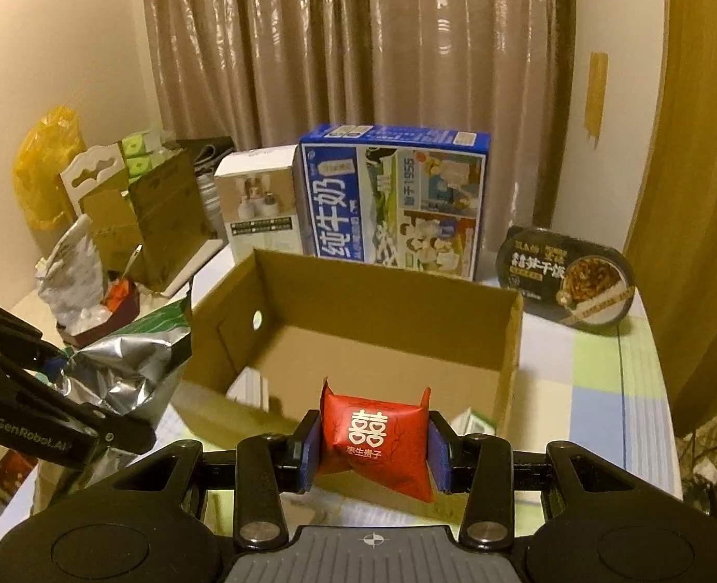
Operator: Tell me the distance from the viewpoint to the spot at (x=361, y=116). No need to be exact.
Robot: about 136 centimetres
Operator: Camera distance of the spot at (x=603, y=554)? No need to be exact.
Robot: about 4 centimetres
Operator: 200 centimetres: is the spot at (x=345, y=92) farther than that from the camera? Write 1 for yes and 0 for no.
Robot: 0
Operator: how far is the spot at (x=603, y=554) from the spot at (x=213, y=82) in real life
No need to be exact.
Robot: about 190 centimetres
